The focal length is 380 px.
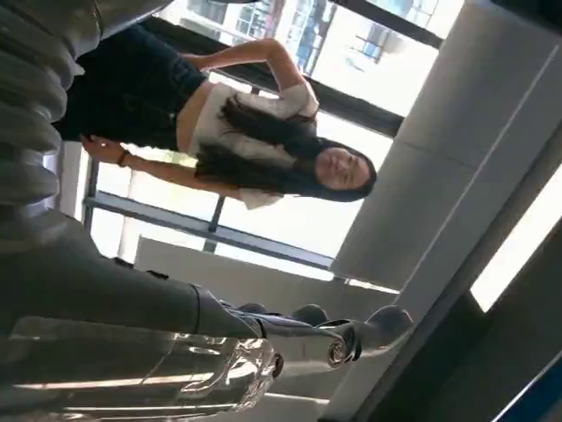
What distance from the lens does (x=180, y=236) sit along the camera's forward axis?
10.277ft

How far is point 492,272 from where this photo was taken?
1.970m

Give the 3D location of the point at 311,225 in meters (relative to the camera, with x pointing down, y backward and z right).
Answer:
(0.122, -3.195, 0.261)

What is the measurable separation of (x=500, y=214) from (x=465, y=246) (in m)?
0.382

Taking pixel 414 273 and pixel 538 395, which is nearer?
pixel 538 395

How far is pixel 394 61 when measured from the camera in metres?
2.570

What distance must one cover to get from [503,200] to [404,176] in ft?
2.794

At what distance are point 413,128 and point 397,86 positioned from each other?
12.88 inches

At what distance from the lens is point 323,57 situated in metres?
2.585

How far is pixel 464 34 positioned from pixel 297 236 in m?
1.929

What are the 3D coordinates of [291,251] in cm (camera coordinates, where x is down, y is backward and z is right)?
(34.1, -324.8, 9.3)

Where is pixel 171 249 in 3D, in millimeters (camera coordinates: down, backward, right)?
(310, -3161, -876)

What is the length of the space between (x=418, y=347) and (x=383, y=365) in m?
0.566

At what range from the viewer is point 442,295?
3345 millimetres

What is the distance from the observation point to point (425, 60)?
8.358ft

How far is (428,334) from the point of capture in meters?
3.409

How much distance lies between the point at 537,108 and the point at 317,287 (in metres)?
2.178

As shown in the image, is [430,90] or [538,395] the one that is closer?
[538,395]

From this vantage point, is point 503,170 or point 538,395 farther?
point 503,170

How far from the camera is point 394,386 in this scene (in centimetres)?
374.4

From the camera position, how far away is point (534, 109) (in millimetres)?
2482
